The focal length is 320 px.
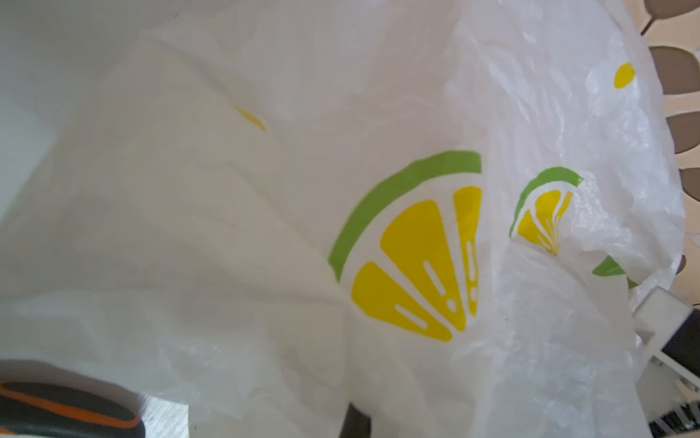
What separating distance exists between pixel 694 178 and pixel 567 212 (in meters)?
0.456

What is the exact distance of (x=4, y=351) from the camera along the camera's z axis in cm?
14.1

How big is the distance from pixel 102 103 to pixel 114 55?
0.020m

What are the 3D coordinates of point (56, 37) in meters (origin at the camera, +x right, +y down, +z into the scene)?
(-0.117, -0.068, 0.141)

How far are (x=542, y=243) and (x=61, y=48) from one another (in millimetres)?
261

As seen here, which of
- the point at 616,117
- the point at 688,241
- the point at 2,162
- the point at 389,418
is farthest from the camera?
the point at 688,241

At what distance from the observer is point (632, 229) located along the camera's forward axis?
0.228m

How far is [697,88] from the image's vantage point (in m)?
0.369

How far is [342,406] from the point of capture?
108 mm

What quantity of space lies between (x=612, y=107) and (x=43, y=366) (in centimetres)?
32.5

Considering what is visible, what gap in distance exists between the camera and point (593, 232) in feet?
0.729

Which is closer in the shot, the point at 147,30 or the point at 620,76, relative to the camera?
the point at 147,30

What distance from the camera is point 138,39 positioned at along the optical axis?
0.153 meters

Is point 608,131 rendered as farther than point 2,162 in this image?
Yes

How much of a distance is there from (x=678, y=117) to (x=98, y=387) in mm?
650

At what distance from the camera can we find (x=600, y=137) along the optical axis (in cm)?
19.8

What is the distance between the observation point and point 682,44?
1.140 feet

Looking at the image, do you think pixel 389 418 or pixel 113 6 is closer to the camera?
pixel 389 418

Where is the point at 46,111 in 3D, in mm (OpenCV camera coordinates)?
(-122, -41, 141)

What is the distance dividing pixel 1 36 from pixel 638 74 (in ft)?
1.037

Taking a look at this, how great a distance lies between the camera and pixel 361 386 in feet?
0.342

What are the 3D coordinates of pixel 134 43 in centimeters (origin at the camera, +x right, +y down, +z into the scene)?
(-9.5, -7.2, 15.2)

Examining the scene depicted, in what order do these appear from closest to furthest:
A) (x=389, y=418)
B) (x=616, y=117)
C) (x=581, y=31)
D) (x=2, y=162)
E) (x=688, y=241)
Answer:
(x=389, y=418)
(x=2, y=162)
(x=581, y=31)
(x=616, y=117)
(x=688, y=241)
